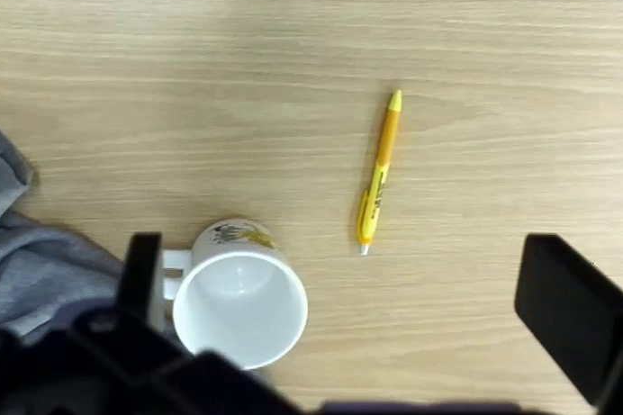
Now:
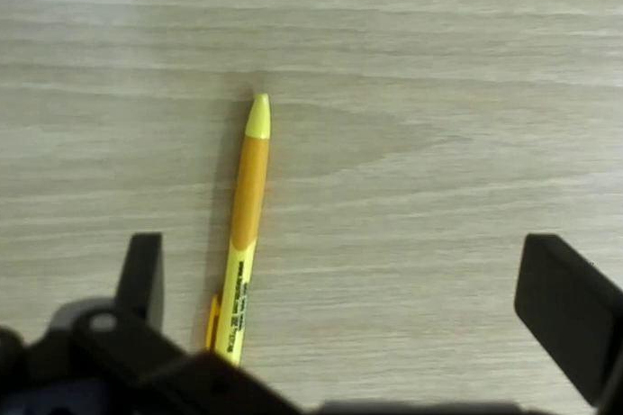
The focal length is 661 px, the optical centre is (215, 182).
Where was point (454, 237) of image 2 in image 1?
[488, 164]
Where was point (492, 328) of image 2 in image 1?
[507, 214]
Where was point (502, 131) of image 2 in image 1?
[515, 110]
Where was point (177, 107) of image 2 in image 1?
[355, 95]
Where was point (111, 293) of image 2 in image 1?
[313, 188]
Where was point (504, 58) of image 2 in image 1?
[516, 74]
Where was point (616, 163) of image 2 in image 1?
[573, 128]
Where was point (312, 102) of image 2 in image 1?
[421, 94]
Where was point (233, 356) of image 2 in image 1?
[374, 221]
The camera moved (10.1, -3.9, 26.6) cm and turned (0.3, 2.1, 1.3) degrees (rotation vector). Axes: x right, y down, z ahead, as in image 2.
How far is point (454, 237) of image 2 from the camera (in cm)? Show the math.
Same point in image 1: (488, 164)
Lens distortion: small
Corrected for the turn = (488, 164) rotated by (-0.3, -2.1, -1.3) degrees = (460, 162)
Parallax in y = 162 - 237 = -75 px
Pixels from centre = 162 - 182 = -20 px
Depth = (focal length * move down - pixels from centre * move ahead) / parallax = (661 * (-3.9) - (-20) * 26.6) / (-75) = (-2577.9 - (-532)) / (-75) = -2045.9 / (-75) = 27.3 cm
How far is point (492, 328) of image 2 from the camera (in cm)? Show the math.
Same point in image 1: (507, 214)
Lens distortion: small
Corrected for the turn = (507, 214) rotated by (-0.3, -2.1, -1.3) degrees = (479, 211)
Parallax in y = 211 - 328 = -117 px
Pixels from centre = 211 - 182 = 29 px
Depth = (focal length * move down - pixels from centre * move ahead) / parallax = (661 * (-3.9) - 29 * 26.6) / (-117) = (-2577.9 - 771.4) / (-117) = -3349.3 / (-117) = 28.6 cm
